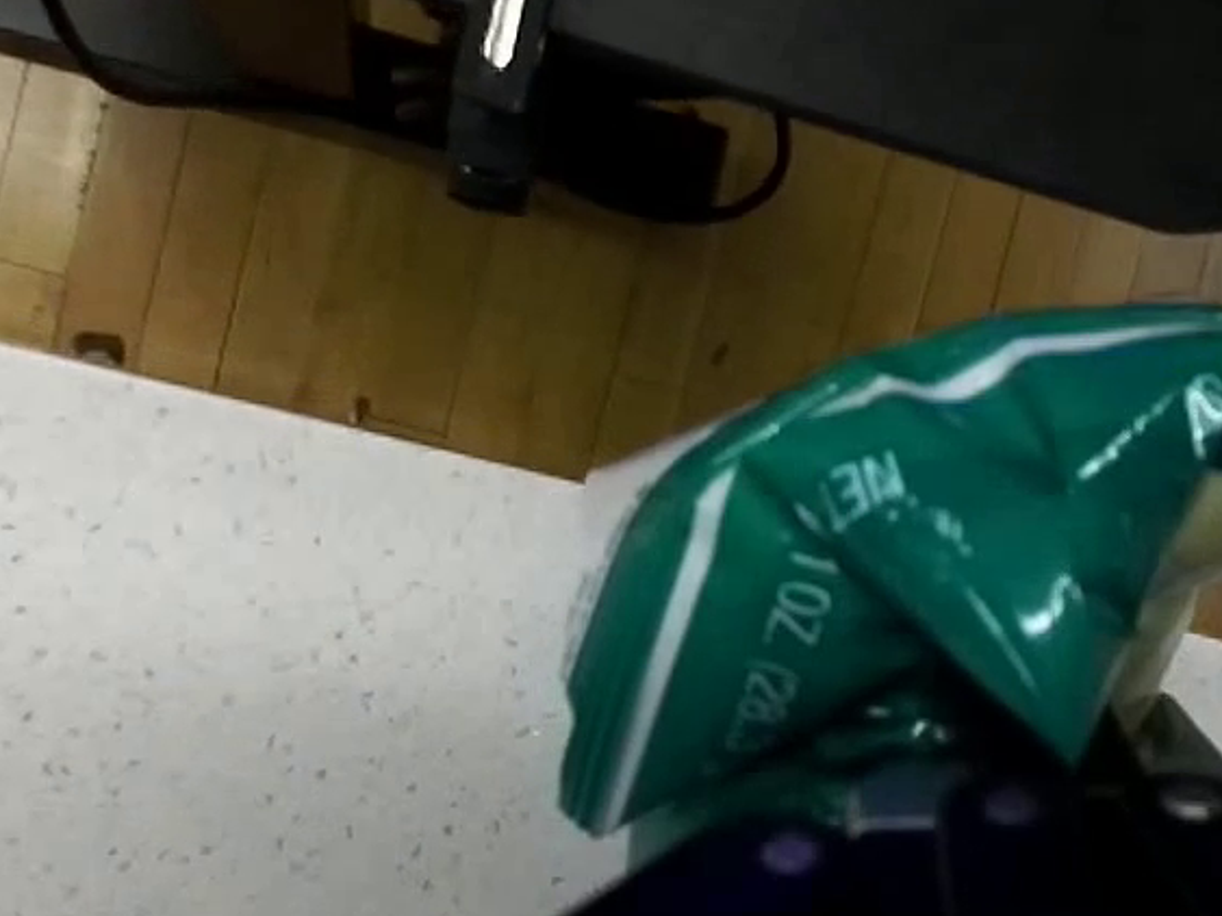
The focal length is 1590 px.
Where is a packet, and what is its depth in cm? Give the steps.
Location: (971, 530)
Endpoints: (944, 331), (1075, 763)
Size in pixels = sqrt((1075 - 944)^2 + (763 - 331)^2) = 451 px
Actual size ≈ 4.1 cm
Depth = focal length * actual size / size in pixels = 1590 * 4.1 / 451 = 14.5 cm
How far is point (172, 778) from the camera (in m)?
0.378
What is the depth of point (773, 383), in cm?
120.5
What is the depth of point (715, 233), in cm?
118.7
